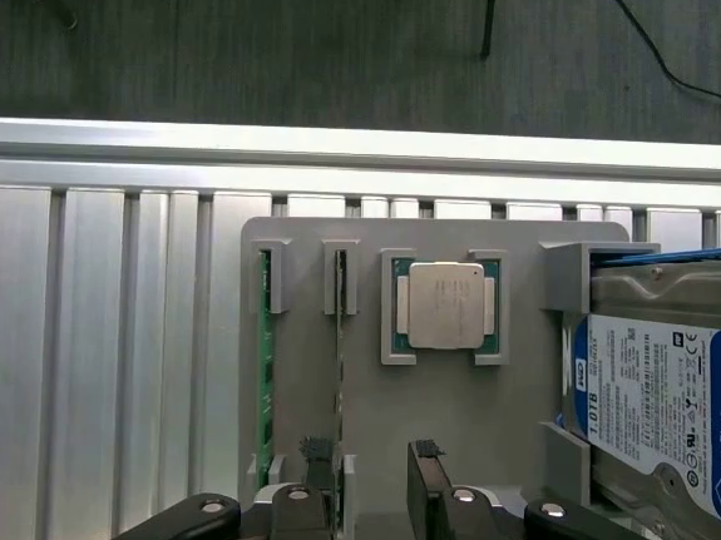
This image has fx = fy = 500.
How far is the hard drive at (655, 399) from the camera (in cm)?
18.7
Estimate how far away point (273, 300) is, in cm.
23.5
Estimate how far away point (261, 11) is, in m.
1.113
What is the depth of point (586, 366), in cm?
23.0
